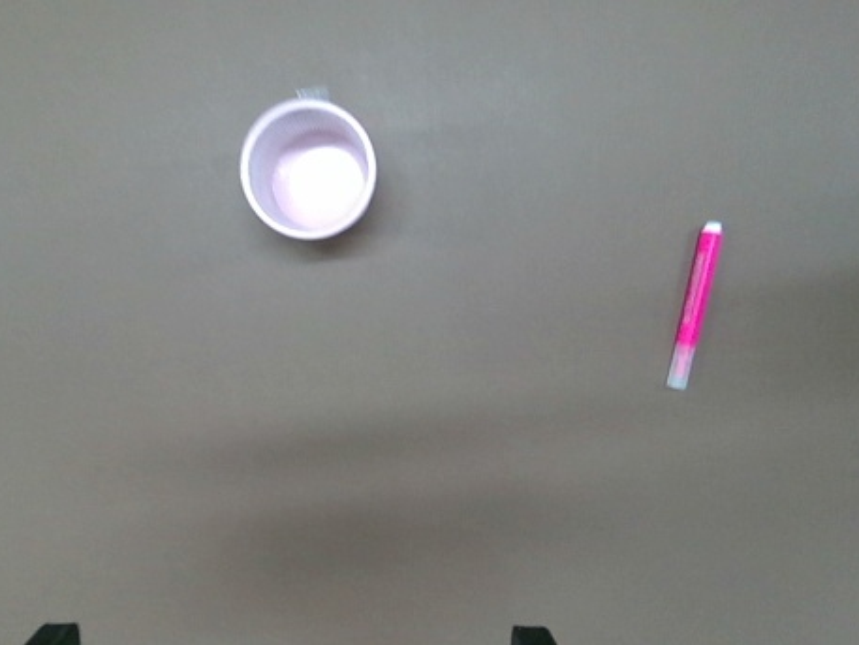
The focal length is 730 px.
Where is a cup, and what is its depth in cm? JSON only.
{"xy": [307, 166], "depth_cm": 55.0}
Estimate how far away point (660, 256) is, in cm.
57.0
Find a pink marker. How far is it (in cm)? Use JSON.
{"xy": [711, 235], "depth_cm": 55.7}
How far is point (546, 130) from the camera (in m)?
0.554
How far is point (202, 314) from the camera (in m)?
0.592
